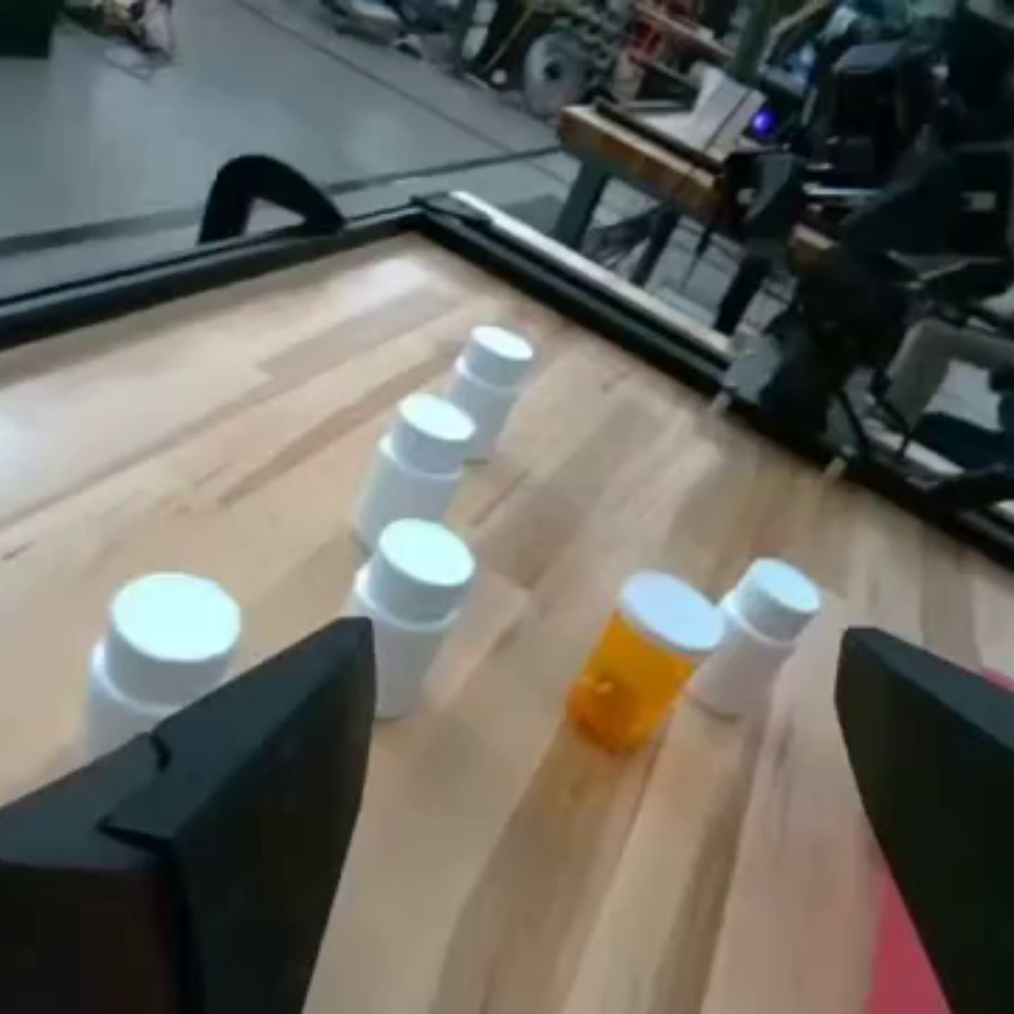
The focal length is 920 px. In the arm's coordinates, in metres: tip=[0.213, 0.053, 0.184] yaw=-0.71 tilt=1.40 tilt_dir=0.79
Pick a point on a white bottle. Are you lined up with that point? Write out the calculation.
White bottle: pixel (415, 576)
Where the gripper would land if lowered vertically: below the picture
Gap right in the picture: about -0.009 m
Gap up in the picture: about 0.176 m
Picture right, in the arm's axes = (cos(yaw), sin(yaw)) = (cos(-0.71), sin(-0.71)) = (0.758, -0.652)
Picture up, in the arm's axes = (-sin(yaw), cos(yaw)) = (0.652, 0.758)
Move = gap right * picture right + gap up * picture up = -0.009 * (0.758, -0.652) + 0.176 * (0.652, 0.758) = (0.108, 0.139) m
New position = tip + move = (0.213, 0.053) + (0.108, 0.139) = (0.321, 0.192) m
Distance to move = sqrt(0.108^2 + 0.139^2) = 0.176 m
Lined up (within 0.02 m)? 0.176 >= 0.02, so no
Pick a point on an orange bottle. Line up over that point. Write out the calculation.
Orange bottle: pixel (666, 623)
Where the gripper would land if lowered vertically: below the picture
Gap right in the picture: about 0.093 m
Gap up in the picture: about 0.205 m
Picture right, in the arm's axes = (cos(yaw), sin(yaw)) = (cos(-0.71), sin(-0.71)) = (0.758, -0.652)
Picture up, in the arm's axes = (-sin(yaw), cos(yaw)) = (0.652, 0.758)
Move = gap right * picture right + gap up * picture up = 0.093 * (0.758, -0.652) + 0.205 * (0.652, 0.758) = (0.204, 0.095) m
New position = tip + move = (0.213, 0.053) + (0.204, 0.095) = (0.417, 0.148) m
Distance to move = sqrt(0.204^2 + 0.095^2) = 0.225 m
Already lined up (within 0.02 m)? 0.225 >= 0.02, so no
